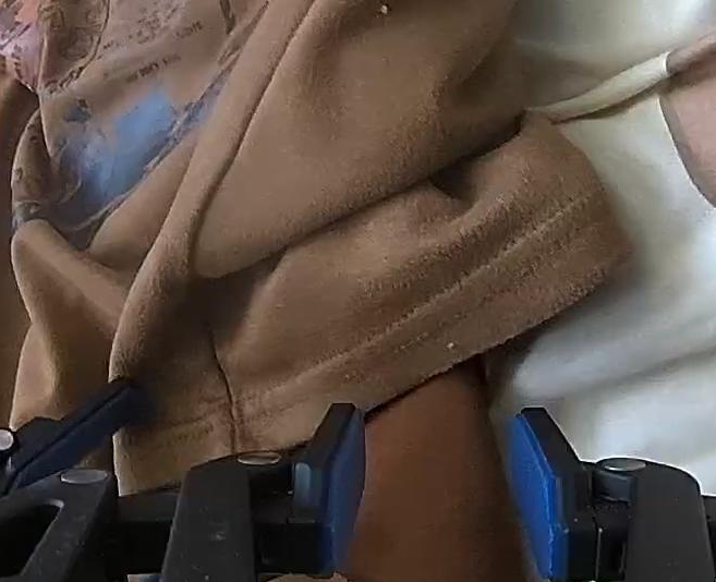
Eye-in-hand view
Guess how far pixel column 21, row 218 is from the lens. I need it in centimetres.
It's about 31.5 cm away.
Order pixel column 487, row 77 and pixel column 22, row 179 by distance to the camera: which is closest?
It looks like pixel column 487, row 77 is nearer.
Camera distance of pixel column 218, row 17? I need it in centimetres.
Maybe 27.8 cm.
